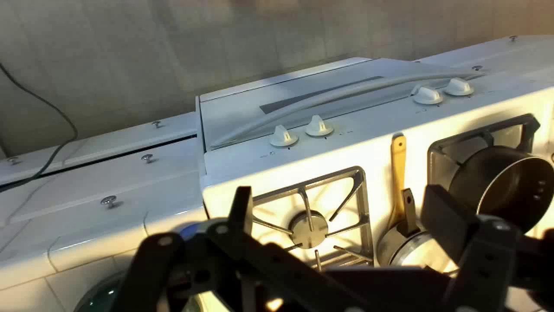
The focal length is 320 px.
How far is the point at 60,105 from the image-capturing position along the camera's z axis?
122.1cm

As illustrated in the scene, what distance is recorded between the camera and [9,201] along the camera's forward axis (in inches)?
31.12

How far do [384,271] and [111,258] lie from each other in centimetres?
61.8

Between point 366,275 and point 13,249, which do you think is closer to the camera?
point 366,275

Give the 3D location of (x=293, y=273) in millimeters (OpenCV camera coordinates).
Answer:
(4, 31, 86)

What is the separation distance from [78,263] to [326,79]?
0.804 m

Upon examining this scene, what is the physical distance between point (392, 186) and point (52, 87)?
1253 mm

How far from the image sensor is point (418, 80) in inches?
29.14

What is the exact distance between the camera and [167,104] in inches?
51.75

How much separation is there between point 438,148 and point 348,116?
0.625 feet

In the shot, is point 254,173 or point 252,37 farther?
point 252,37

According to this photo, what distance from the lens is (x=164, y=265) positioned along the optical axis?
95 mm

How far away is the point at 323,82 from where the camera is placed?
3.261 ft

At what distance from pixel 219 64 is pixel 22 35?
680 millimetres

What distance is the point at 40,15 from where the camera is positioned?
109.9 cm

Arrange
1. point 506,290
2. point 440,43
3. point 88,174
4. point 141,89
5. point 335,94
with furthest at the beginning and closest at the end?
point 440,43
point 141,89
point 88,174
point 335,94
point 506,290

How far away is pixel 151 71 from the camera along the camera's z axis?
4.111 ft

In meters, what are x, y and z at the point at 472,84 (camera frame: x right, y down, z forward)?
(0.434, -0.166, 0.714)

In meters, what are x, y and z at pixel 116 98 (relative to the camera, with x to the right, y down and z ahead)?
(-0.646, -0.238, 1.257)

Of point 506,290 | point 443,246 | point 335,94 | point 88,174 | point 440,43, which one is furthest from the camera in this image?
point 440,43

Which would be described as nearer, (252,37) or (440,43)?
(252,37)

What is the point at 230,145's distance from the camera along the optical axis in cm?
68.7

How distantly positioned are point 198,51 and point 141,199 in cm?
79.7
